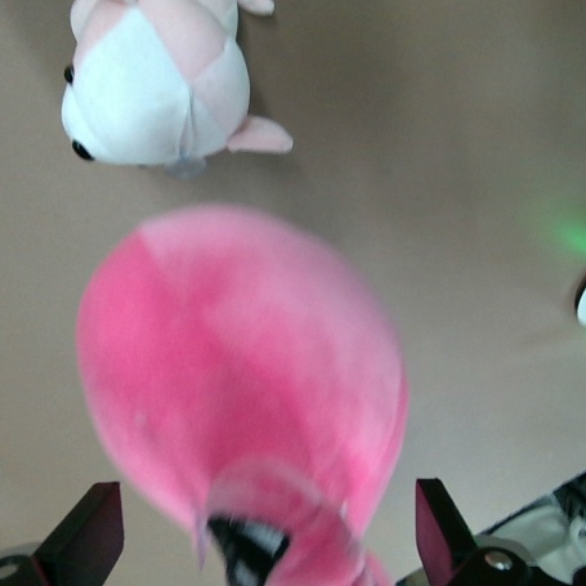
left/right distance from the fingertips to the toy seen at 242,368 1.8 cm to the left, approximately.
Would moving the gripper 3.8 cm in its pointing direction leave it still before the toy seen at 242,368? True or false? true
